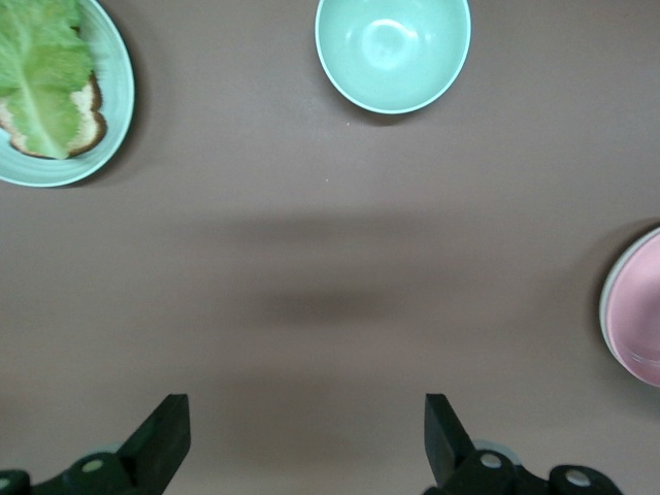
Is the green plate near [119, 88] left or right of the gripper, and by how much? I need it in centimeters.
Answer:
Left: 20.1 centimeters.
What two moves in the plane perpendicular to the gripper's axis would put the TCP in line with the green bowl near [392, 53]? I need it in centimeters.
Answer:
Right: 6.7 centimeters, then up: 23.5 centimeters.
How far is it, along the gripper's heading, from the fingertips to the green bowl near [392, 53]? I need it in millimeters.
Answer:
About 243 millimeters.
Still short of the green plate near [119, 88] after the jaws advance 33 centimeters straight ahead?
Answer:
No.
